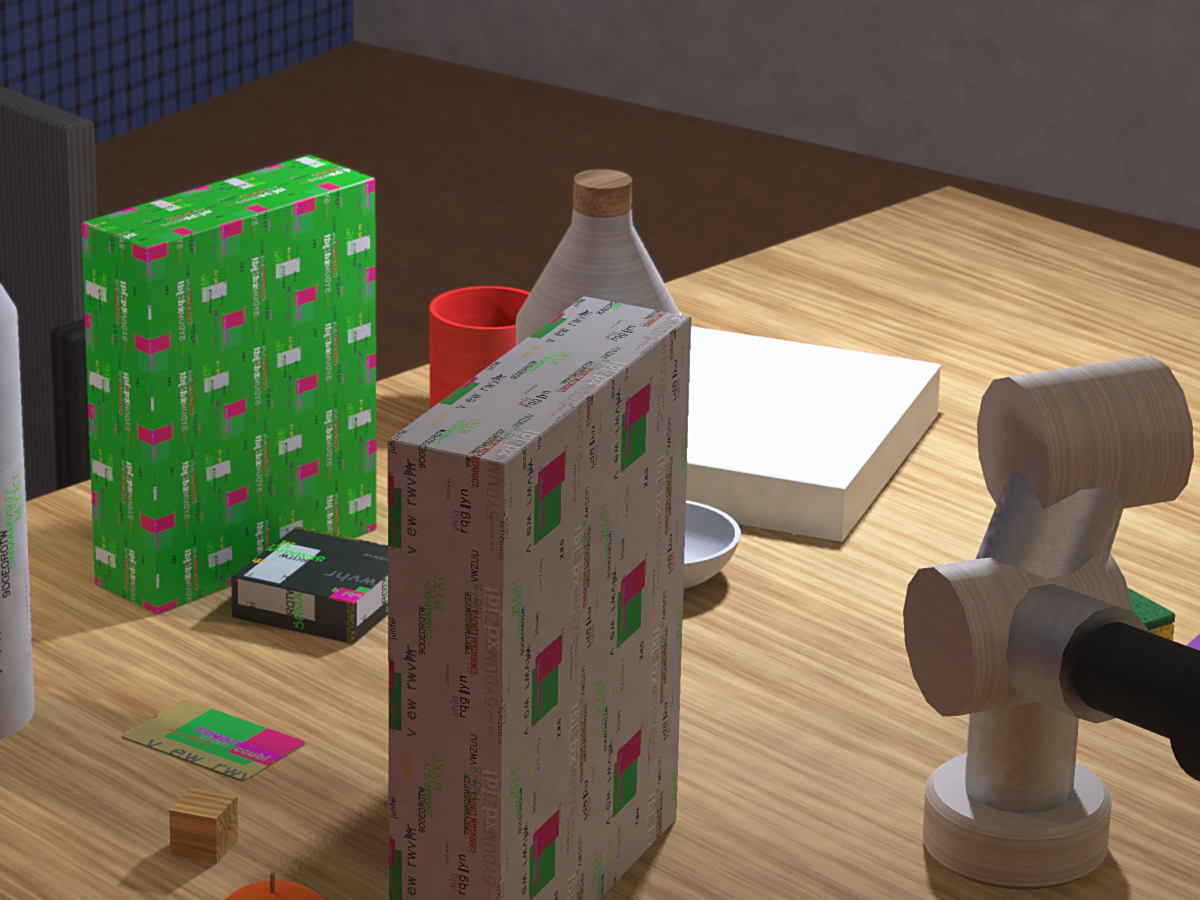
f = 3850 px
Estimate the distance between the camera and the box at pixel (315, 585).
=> Roughly 2.20 m.
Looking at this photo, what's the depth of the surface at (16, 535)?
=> Somewhere near 2.04 m.
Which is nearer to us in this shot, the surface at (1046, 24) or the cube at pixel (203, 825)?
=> It looks like the cube at pixel (203, 825) is nearer.
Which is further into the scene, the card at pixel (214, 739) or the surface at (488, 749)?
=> The card at pixel (214, 739) is the more distant one.
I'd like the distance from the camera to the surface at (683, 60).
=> About 5.91 m from the camera.
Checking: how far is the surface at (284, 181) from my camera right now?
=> Estimated at 2.23 m.
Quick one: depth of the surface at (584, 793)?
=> Approximately 1.88 m.
